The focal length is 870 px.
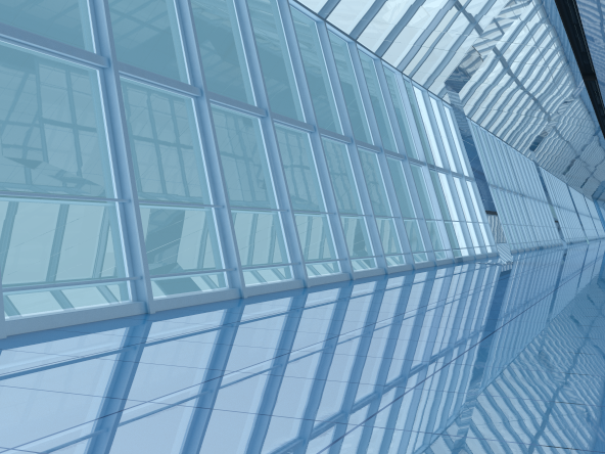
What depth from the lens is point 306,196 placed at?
103 ft

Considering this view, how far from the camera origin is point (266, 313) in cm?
856

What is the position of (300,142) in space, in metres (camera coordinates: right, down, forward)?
(-0.06, -2.95, 32.15)

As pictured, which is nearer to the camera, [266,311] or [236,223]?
[266,311]

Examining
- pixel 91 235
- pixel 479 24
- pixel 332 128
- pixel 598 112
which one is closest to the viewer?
pixel 479 24

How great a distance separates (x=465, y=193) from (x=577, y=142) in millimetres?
11159

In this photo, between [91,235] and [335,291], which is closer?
[335,291]

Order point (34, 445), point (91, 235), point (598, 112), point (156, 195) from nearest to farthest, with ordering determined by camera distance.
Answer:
point (34, 445), point (598, 112), point (156, 195), point (91, 235)

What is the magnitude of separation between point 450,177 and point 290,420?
1822 centimetres

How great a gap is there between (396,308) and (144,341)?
361 centimetres

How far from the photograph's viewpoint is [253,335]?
22.7ft

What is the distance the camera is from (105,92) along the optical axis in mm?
8448

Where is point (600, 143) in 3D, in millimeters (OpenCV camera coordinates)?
(10010, -2659, 29550)

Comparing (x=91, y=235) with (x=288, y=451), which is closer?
(x=288, y=451)

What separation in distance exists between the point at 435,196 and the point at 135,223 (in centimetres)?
1402

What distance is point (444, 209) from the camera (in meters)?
37.9

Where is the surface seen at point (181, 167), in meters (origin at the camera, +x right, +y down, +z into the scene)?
(-4.82, -2.32, 35.63)

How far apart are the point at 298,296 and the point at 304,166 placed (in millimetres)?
21300

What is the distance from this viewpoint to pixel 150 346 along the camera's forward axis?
6233 millimetres

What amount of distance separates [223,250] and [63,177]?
106 ft

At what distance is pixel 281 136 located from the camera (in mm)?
32552

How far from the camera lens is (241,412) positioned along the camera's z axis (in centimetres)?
427

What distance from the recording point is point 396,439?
386 centimetres
